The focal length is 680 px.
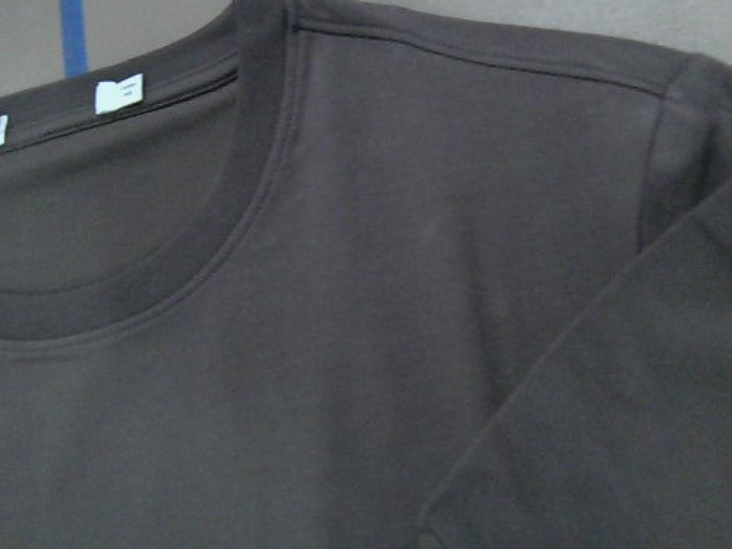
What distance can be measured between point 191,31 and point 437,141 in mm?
105

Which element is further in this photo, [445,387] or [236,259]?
[236,259]

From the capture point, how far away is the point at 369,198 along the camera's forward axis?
0.227 metres

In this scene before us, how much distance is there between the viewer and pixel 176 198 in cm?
24.5

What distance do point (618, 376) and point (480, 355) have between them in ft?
0.133

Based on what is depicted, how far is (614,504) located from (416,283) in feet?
0.284

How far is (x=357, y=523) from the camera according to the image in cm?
21.4

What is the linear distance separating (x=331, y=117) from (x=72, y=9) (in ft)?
0.394

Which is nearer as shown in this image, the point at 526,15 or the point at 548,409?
the point at 548,409

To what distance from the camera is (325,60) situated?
0.237m

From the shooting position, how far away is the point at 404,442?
0.214 metres

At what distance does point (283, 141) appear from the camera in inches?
9.34

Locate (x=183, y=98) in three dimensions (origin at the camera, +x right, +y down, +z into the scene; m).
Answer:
(-0.067, -0.065, 0.248)

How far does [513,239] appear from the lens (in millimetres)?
215

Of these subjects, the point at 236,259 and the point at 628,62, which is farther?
the point at 236,259

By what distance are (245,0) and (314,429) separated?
0.508ft

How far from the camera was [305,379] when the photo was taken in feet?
0.736

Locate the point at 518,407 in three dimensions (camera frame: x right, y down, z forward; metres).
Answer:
(0.046, 0.040, 0.203)

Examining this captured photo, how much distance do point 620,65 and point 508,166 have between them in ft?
0.156

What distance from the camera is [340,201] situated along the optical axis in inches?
9.04

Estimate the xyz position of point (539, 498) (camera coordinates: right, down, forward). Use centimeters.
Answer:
(5.0, 6.5, 19.7)
